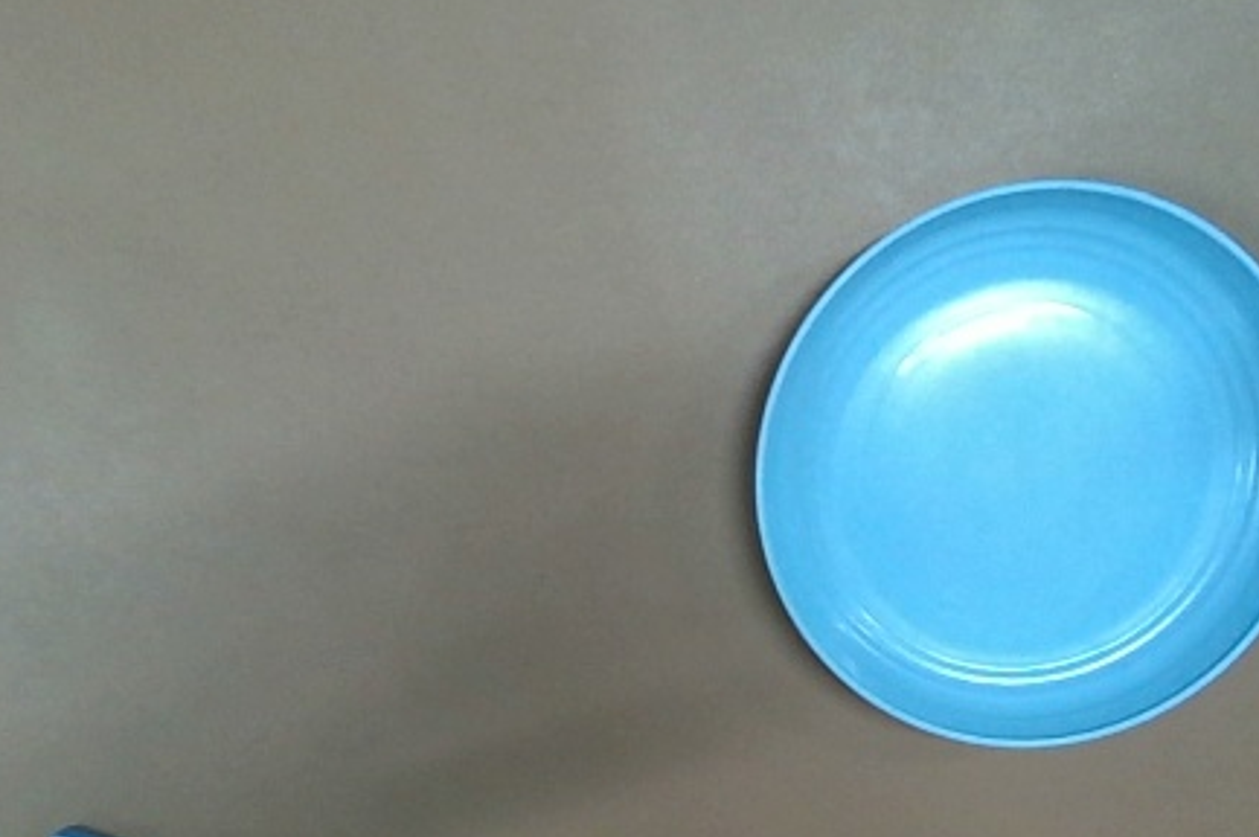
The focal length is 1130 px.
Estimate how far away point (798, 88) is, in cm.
38.2
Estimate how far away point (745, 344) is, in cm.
40.2
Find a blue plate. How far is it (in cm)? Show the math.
Position in the image: (1045, 440)
Edge pixels: (919, 218), (1163, 707)
Size in pixels = √((1163 - 919)² + (707 - 218)²) = 546 px
Actual size ≈ 19.6 cm
Depth = focal length · actual size / size in pixels = 1130 · 19.6 / 546 = 40.6 cm
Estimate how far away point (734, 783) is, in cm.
44.1
